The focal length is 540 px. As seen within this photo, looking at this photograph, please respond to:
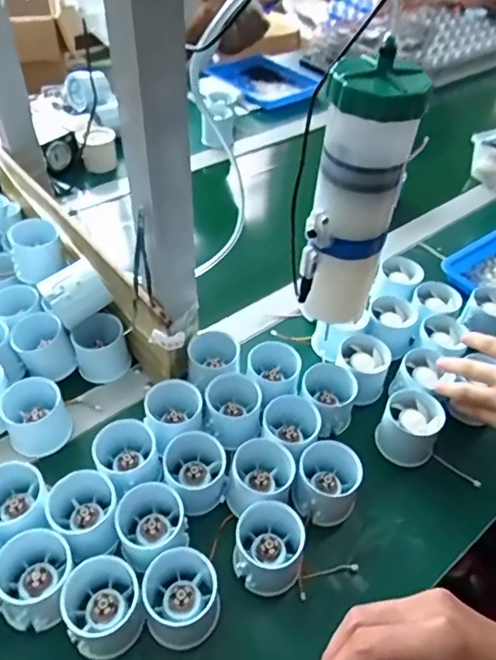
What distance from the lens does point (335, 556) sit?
46.0 centimetres

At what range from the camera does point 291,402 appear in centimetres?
50.4

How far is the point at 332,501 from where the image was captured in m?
0.44

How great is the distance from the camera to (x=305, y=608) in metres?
0.43

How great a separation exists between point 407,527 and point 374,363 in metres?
0.16

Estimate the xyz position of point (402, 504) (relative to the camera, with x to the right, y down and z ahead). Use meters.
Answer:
(0.140, 0.158, 0.491)

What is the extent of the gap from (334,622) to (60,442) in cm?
28.5

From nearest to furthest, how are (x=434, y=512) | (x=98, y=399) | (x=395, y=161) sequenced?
1. (x=395, y=161)
2. (x=434, y=512)
3. (x=98, y=399)

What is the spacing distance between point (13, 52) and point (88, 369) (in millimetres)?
364

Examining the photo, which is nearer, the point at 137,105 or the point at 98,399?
the point at 137,105

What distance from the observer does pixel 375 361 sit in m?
0.55

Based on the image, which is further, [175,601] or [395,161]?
[175,601]

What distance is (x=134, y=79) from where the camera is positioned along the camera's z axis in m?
0.35

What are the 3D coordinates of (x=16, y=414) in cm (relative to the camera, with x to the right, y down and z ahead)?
(-21.5, 7.8, 50.6)

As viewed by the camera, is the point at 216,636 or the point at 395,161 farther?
the point at 216,636

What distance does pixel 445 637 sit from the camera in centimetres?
31.1

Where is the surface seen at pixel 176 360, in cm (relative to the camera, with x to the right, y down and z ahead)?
(-6.9, 2.9, 52.2)

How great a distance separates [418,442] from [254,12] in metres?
1.10

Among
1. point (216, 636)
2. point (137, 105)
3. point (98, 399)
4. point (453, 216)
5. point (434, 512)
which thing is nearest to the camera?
point (137, 105)

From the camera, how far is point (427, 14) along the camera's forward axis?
152.1 centimetres

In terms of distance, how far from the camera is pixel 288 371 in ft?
1.82

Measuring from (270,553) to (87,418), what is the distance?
0.23 meters

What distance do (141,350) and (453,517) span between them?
0.34m
